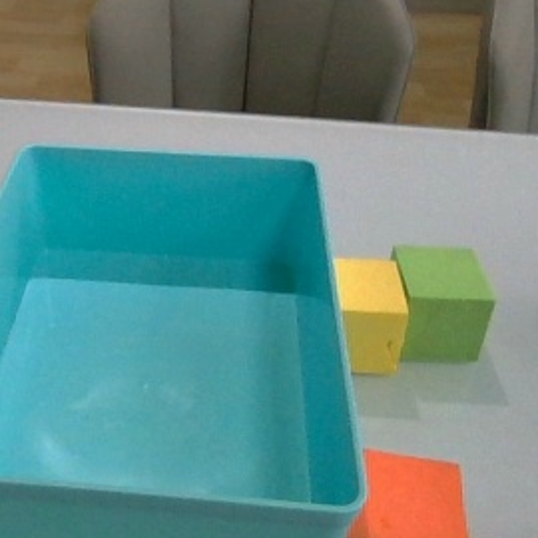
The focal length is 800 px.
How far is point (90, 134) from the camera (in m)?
0.902
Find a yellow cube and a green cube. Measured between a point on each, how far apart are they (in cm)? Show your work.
Yellow cube: pixel (373, 313), depth ≈ 53.7 cm
Green cube: pixel (443, 299), depth ≈ 54.4 cm
Difference across the image ≈ 5.1 cm
Depth difference = 54.4 - 53.7 = 0.7 cm
Straight-line distance = √(difference across the image² + depth difference²) = √(5.1² + 0.7²) = 5.1 cm
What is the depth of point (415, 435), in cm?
52.2
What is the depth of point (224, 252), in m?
0.668
